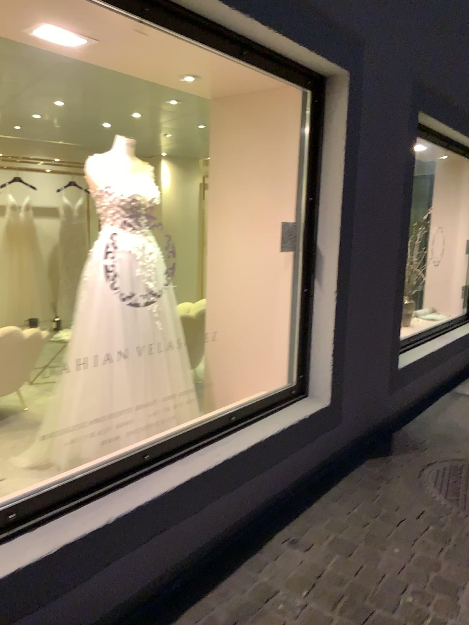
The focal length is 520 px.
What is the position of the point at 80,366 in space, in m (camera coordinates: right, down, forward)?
(-0.75, 0.30, 2.56)

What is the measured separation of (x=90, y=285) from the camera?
8.50 ft

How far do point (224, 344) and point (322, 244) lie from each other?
0.85m

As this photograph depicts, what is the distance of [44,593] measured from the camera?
4.87 feet

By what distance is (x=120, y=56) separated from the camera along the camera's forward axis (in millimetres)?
2217

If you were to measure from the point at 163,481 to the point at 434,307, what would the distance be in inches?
127

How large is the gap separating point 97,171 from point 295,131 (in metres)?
1.02

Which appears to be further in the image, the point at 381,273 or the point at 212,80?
the point at 381,273

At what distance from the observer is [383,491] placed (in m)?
2.59

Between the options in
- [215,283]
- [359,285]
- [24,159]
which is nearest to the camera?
[359,285]

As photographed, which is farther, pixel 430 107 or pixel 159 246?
pixel 430 107

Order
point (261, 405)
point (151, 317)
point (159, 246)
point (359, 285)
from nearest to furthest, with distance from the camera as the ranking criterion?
point (159, 246) < point (151, 317) < point (261, 405) < point (359, 285)

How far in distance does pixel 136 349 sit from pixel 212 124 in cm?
142

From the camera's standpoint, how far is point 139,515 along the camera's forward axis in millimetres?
1760

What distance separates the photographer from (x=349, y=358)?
2.95m

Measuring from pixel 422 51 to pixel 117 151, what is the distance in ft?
6.82

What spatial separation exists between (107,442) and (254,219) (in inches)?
56.2

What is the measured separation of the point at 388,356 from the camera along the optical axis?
11.3ft

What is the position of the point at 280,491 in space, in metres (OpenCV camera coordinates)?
(0.23, 0.88, 2.49)

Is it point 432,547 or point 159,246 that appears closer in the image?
point 159,246

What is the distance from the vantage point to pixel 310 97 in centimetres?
267

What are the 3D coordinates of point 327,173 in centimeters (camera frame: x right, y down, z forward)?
(49, -69, 271)

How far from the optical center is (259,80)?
2596 mm
